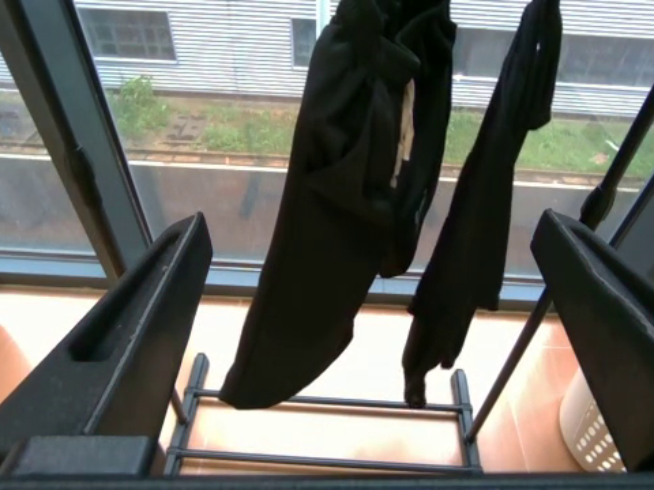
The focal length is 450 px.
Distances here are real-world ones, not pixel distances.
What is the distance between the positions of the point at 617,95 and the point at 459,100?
13.29 inches

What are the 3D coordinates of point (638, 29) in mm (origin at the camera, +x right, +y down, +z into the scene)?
(588, -408, 808)

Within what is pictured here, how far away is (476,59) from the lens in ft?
2.796

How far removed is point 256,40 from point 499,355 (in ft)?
3.744

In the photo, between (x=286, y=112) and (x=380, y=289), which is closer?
(x=286, y=112)

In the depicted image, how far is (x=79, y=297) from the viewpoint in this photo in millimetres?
1538

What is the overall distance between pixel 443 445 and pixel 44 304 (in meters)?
1.349

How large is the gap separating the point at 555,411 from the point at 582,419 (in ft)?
0.681

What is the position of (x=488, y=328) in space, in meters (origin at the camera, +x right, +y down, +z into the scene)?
(0.540, 0.280, 1.462)

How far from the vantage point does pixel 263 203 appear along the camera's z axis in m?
1.272

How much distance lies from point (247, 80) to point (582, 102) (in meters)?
0.724

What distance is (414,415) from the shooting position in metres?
1.232

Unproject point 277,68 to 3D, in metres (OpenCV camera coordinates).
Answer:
(-0.107, -0.382, 0.960)

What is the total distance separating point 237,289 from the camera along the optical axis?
58.89 inches

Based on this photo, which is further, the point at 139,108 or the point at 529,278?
the point at 529,278

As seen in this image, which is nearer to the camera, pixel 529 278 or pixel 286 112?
pixel 286 112

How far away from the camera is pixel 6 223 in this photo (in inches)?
57.61

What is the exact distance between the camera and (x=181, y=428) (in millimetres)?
1201

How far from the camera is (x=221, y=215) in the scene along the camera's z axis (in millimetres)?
1314

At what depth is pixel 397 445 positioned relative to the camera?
3.855ft

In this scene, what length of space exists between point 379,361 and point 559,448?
1.783ft
